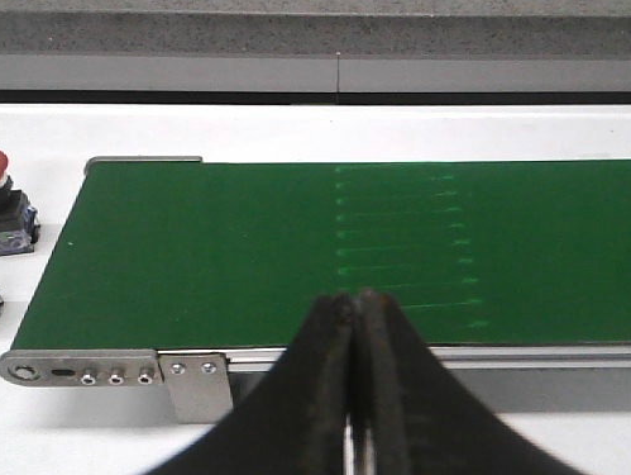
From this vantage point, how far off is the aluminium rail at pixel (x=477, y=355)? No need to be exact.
313 mm
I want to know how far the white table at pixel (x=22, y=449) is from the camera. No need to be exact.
357 mm
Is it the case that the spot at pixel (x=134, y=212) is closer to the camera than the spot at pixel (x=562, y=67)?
yes
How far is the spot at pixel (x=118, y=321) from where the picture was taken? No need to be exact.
330 mm
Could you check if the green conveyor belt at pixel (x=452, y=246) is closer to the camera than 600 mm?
yes
